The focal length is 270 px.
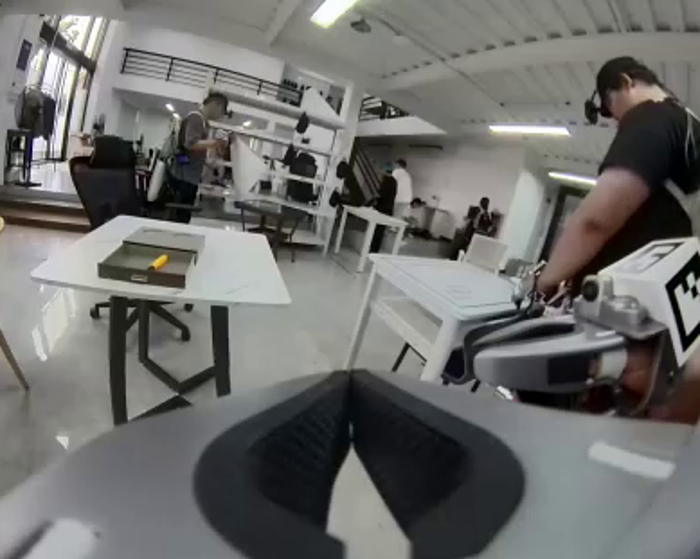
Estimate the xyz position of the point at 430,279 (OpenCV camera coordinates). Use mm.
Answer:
(361, 4, 1190)

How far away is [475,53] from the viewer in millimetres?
2221

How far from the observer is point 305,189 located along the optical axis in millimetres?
4276

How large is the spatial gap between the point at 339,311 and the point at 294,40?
364.4 centimetres

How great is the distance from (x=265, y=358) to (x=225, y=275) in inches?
37.79

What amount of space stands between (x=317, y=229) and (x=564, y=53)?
3.834 meters

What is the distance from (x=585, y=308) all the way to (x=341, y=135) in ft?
13.519

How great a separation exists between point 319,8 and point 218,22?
191.5 cm

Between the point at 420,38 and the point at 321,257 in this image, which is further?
the point at 321,257

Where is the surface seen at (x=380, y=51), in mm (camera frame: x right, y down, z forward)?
(430, -2941, 2772)

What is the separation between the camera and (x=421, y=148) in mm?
6098

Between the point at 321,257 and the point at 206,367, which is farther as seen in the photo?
the point at 321,257

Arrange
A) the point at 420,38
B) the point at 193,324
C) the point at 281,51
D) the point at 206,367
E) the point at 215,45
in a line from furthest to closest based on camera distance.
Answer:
the point at 215,45, the point at 281,51, the point at 420,38, the point at 193,324, the point at 206,367

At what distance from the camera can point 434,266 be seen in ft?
4.683

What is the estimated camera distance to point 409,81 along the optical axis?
3201mm

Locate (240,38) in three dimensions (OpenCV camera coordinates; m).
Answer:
(-1.458, -3.169, 2.591)

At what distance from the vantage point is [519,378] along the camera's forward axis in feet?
0.535

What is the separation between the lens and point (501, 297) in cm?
121.0

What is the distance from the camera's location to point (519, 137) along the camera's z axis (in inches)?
179.05

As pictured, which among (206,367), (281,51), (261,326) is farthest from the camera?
(281,51)

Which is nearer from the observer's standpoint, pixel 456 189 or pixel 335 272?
pixel 335 272

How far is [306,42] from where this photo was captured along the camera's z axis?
9.302 feet

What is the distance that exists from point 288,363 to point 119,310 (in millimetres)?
1065
